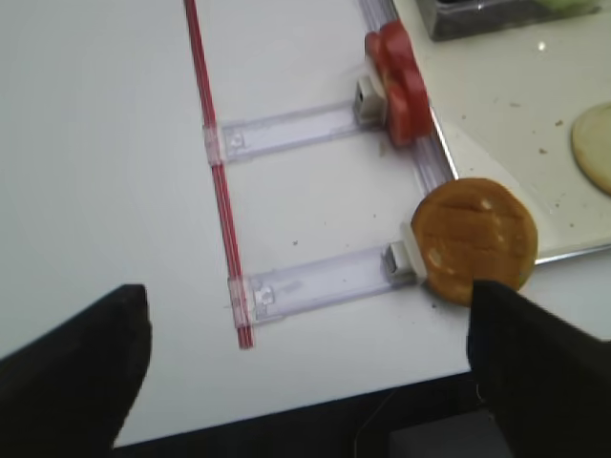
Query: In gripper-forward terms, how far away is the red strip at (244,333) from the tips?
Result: roughly 190 millimetres
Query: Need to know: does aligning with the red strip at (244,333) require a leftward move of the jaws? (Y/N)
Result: Y
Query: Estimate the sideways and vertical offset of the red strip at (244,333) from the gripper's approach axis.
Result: 45 millimetres left, 146 millimetres down
